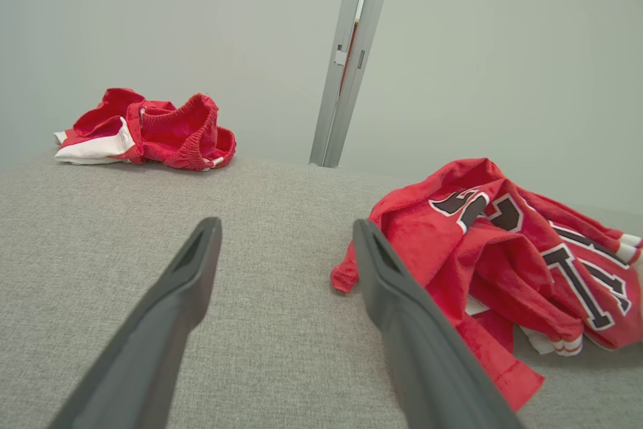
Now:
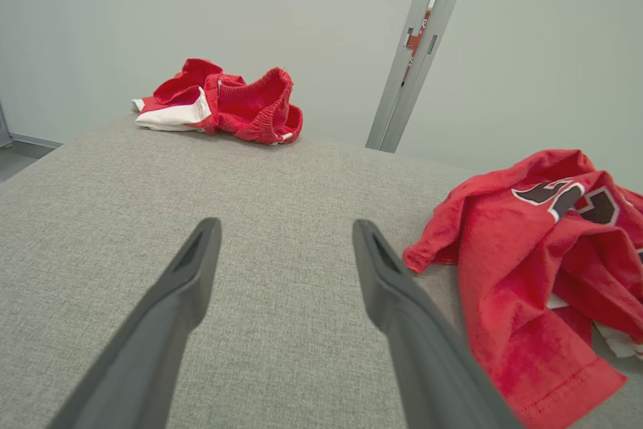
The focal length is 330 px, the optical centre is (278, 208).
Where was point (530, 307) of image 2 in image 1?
[450, 317]
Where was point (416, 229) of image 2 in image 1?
[345, 246]
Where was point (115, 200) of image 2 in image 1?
[25, 248]
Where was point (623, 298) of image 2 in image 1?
[534, 301]
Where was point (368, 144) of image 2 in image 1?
[312, 159]
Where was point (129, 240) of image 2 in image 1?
[38, 293]
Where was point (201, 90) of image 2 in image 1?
[123, 120]
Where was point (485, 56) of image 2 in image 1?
[409, 68]
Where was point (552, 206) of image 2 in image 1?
[460, 217]
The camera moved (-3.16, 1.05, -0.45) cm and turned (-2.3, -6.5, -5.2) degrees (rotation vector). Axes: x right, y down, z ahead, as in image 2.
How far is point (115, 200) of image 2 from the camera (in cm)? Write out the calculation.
Match in image 1: (25, 248)
Lens distortion: too large to triangulate
Estimated depth ≈ 27.9 cm
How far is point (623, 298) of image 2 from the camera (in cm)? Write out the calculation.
Match in image 1: (534, 301)
Lens distortion: too large to triangulate
Estimated depth ≈ 19.0 cm
